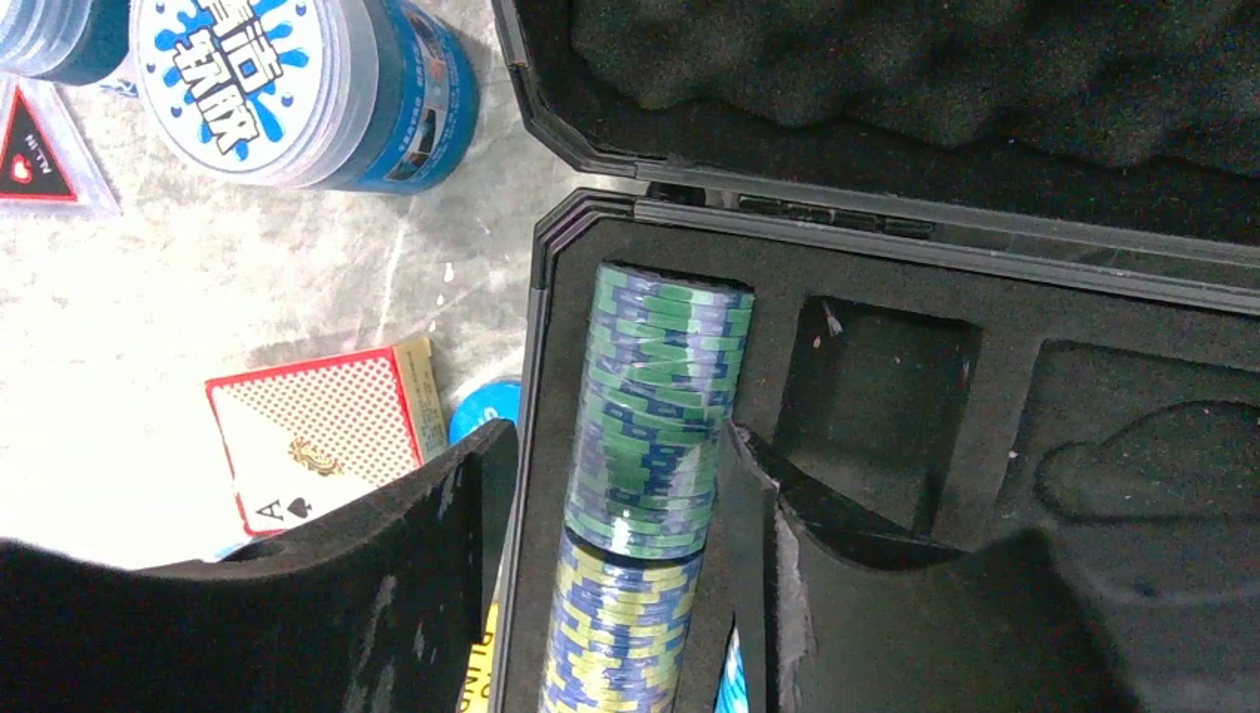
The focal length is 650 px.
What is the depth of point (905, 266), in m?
0.144
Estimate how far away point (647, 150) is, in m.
0.149
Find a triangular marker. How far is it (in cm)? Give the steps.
Location: (54, 184)
Opposite edges: (60, 97), (60, 214)
Size in pixels = 214 − 97 = 117 px
Real size ≈ 4.9 cm
Depth = focal length × real size / size in pixels = 650 × 4.9 / 117 = 27.2 cm
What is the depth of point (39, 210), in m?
0.285
